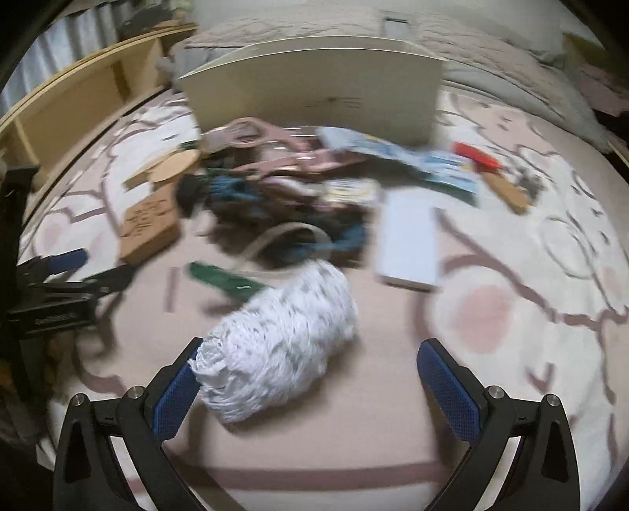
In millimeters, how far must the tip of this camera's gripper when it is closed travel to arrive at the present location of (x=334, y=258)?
49

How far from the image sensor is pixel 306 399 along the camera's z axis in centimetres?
10.1

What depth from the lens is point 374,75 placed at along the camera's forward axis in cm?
18.0

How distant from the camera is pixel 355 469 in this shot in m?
0.078

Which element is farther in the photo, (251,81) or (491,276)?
(251,81)

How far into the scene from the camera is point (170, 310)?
5.18 inches

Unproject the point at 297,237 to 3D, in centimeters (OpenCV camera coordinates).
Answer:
(-1.1, -1.9, 13.7)

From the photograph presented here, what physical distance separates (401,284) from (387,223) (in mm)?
44

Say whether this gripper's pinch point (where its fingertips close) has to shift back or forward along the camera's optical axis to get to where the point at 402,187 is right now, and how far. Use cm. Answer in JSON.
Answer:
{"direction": "forward", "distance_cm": 5.8}

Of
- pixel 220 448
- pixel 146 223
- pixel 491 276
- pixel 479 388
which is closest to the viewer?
pixel 479 388

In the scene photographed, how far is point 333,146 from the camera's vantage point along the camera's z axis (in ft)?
0.555

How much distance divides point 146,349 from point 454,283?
0.194 metres

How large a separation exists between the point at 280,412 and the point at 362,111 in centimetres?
27.7

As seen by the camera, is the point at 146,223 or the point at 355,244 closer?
the point at 355,244

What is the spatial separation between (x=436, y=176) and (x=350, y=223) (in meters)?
0.108

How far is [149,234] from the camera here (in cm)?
15.7

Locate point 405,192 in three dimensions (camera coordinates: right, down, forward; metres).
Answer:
(0.070, -0.062, 0.176)

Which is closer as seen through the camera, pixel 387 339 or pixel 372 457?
pixel 372 457

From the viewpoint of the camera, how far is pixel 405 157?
18.2 centimetres

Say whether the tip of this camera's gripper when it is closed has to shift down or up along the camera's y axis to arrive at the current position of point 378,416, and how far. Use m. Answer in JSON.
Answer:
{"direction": "down", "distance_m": 0.030}

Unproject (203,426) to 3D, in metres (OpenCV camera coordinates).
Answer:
(-0.055, 0.075, 0.090)

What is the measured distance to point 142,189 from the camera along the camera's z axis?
229 mm

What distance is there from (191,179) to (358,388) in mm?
201

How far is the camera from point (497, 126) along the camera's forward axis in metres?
0.305

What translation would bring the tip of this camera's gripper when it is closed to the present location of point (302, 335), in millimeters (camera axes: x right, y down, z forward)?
(-7, -12, -41)

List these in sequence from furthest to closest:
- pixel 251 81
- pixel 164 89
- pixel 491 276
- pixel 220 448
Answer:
pixel 164 89
pixel 251 81
pixel 491 276
pixel 220 448
